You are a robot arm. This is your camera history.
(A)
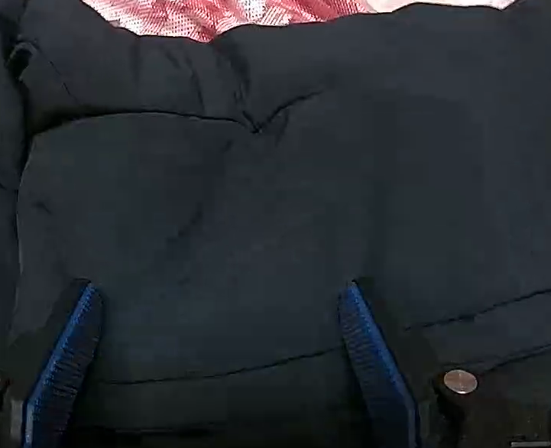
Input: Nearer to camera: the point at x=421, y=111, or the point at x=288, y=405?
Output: the point at x=288, y=405
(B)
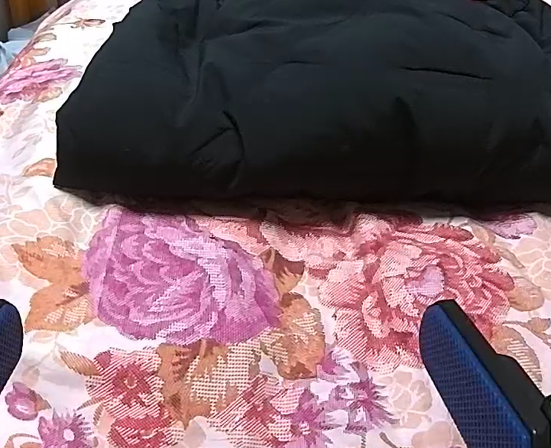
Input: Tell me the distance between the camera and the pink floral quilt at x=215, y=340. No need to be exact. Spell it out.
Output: two hundred thirty-nine millimetres
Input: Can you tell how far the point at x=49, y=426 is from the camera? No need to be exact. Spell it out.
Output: one hundred ninety millimetres
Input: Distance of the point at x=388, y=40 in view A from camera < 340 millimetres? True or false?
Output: true
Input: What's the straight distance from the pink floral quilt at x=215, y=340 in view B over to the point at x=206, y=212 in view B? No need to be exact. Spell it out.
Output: one hundred millimetres
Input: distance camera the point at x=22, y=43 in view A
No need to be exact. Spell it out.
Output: one hundred twenty millimetres
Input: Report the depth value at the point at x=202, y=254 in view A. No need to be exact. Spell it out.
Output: one hundred thirteen millimetres
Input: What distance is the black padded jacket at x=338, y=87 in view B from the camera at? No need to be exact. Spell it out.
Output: two hundred ninety-two millimetres
